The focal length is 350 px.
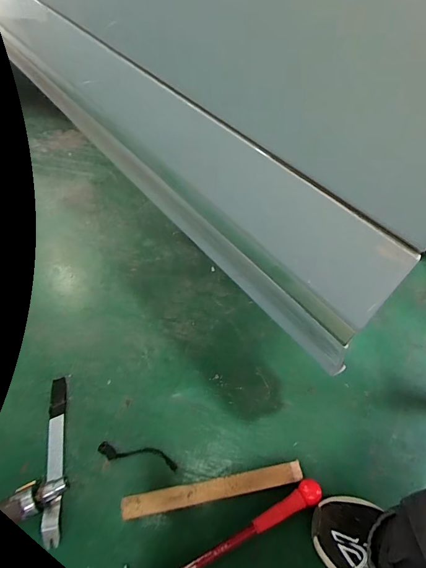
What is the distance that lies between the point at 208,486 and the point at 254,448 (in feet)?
0.324

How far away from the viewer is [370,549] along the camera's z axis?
46.3cm

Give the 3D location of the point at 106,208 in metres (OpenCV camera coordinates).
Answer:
(-0.255, -0.181, 0.837)

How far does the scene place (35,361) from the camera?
62.4 centimetres

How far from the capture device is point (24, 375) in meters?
0.602

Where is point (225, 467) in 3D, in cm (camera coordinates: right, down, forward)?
(2.0, 30.0, 56.9)

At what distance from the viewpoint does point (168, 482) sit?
0.544m

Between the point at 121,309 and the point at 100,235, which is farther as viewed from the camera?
the point at 100,235

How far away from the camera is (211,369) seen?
65.7 cm

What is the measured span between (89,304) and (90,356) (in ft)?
0.358

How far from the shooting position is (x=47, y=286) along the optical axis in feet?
2.336

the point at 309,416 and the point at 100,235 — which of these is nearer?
the point at 309,416

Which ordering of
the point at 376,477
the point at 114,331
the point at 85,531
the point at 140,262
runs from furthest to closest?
the point at 140,262 > the point at 114,331 > the point at 376,477 > the point at 85,531

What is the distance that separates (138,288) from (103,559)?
0.444m

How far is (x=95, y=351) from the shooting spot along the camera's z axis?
65.5 centimetres

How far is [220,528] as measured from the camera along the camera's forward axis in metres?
0.523

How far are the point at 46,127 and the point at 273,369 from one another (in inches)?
36.18

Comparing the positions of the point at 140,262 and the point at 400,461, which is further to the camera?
the point at 140,262

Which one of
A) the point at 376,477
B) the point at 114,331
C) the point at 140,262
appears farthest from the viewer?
the point at 140,262

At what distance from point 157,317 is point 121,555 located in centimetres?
37.8

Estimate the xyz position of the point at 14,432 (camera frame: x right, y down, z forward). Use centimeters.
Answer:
(-30.8, 23.0, 53.9)

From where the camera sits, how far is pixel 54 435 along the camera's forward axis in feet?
1.834

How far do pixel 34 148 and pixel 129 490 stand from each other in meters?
0.871
